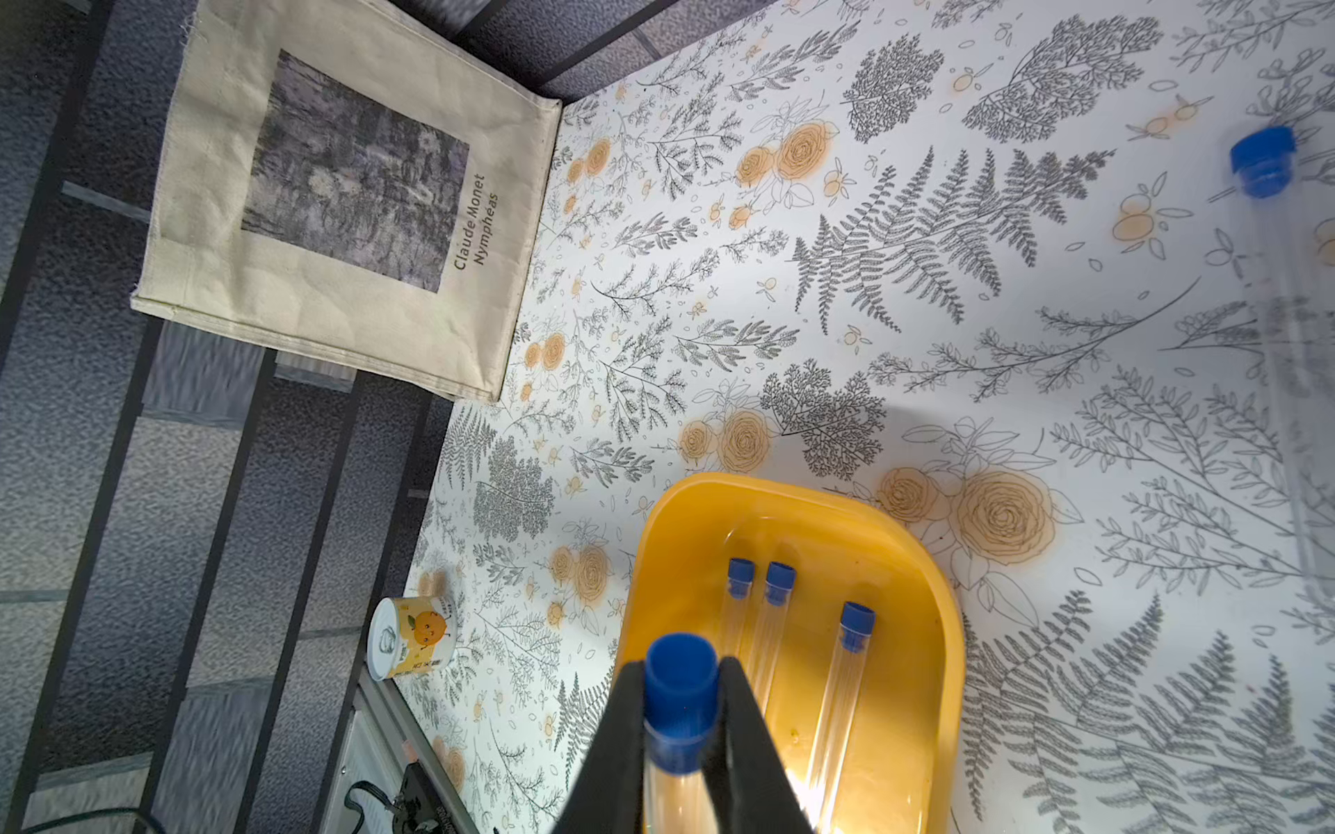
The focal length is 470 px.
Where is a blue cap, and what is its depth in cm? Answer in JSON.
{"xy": [678, 661], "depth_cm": 8.7}
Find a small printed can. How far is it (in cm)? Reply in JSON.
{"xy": [414, 623], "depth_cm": 48.4}
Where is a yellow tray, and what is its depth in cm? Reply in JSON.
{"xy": [720, 516], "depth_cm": 28.3}
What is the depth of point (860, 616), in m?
0.230
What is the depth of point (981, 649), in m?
0.211
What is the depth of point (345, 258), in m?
0.472
